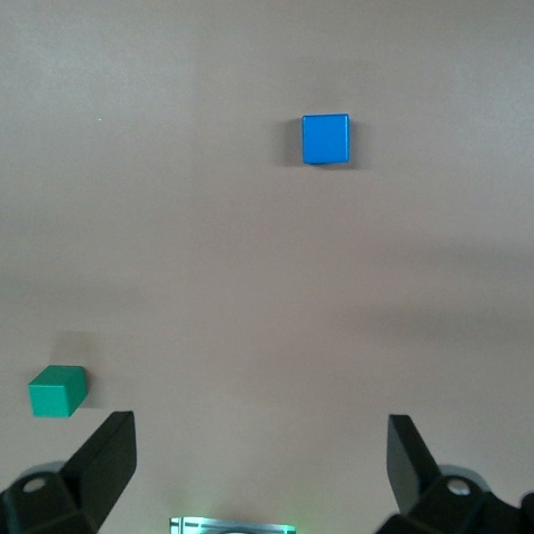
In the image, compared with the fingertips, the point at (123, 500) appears lower.
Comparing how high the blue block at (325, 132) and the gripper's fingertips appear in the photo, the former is higher.
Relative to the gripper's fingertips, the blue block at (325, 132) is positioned 46 millimeters right, 168 millimeters up and 309 millimeters forward.
